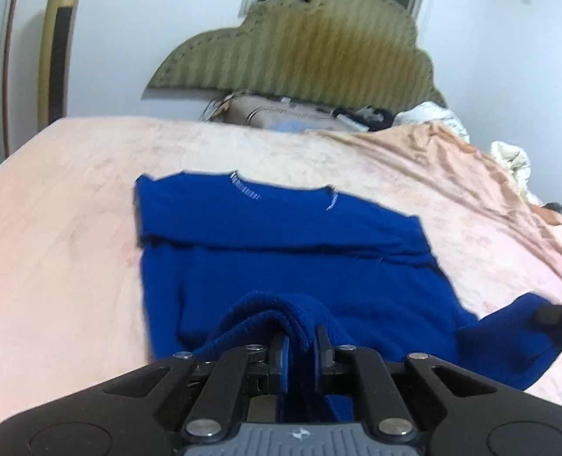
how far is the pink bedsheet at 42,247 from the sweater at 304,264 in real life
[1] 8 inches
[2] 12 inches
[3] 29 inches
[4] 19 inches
[2] 12 inches

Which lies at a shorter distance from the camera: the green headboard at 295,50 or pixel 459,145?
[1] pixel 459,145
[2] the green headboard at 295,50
[1] pixel 459,145

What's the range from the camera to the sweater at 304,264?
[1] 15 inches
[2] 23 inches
[1] 15 inches

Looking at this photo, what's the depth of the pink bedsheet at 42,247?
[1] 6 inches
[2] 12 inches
[2] 12 inches

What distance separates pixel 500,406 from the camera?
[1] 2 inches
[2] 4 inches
[1] 2 inches

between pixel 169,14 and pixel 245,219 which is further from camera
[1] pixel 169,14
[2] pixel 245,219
[1] pixel 169,14

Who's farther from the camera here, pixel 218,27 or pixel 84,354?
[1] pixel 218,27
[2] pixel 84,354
[1] pixel 218,27

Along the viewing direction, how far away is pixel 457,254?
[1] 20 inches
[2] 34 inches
[1] 20 inches

